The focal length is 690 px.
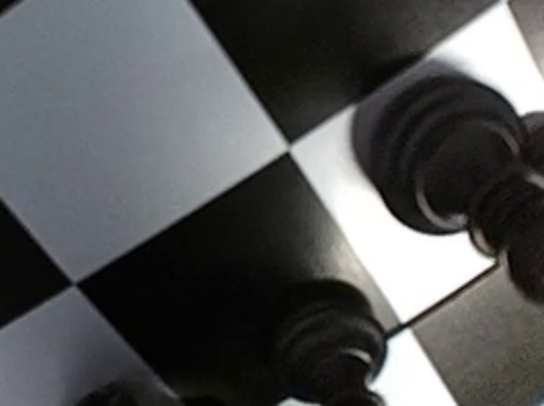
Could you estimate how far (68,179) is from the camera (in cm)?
7.8

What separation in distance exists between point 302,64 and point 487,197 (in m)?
0.026

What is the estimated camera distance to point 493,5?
78 millimetres

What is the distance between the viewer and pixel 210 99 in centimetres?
7.7

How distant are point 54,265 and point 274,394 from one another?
36 millimetres

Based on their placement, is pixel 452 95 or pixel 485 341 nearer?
pixel 452 95

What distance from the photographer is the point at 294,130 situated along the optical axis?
80mm

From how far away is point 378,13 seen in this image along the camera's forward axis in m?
0.076

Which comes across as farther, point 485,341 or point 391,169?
point 485,341

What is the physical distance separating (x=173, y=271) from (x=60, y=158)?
0.066ft

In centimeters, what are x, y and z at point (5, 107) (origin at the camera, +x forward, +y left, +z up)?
(7.3, 3.0, 1.0)

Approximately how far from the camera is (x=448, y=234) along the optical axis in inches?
3.27

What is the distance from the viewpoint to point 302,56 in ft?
0.251

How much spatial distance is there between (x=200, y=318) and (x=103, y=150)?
0.026m

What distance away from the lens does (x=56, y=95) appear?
73 millimetres

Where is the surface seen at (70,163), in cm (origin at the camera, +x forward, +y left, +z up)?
(7.7, 2.3, 0.4)

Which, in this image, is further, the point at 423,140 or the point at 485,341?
the point at 485,341

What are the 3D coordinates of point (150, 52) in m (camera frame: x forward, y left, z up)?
(0.073, 0.013, 0.016)

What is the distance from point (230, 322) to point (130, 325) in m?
0.013

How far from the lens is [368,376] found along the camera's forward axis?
0.086m
